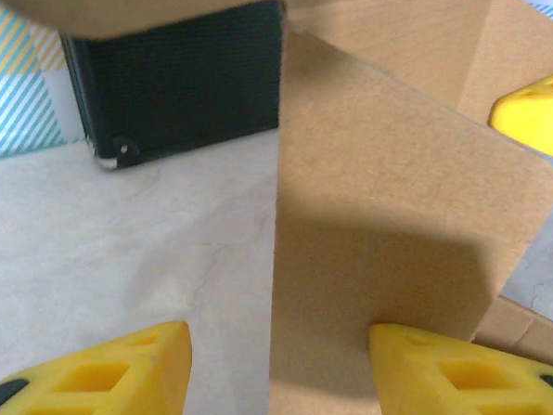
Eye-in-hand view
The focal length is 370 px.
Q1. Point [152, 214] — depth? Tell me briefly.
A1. 34cm from the camera.

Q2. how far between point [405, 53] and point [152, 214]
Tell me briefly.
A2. That's roughly 28cm.

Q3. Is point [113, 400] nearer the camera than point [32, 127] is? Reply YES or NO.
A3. YES.

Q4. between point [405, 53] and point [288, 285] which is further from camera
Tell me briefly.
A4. Point [405, 53] is the farther one.

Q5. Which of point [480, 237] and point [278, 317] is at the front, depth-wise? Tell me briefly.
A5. Going with point [480, 237].

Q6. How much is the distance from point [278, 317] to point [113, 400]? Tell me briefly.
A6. Best guess: 4cm.

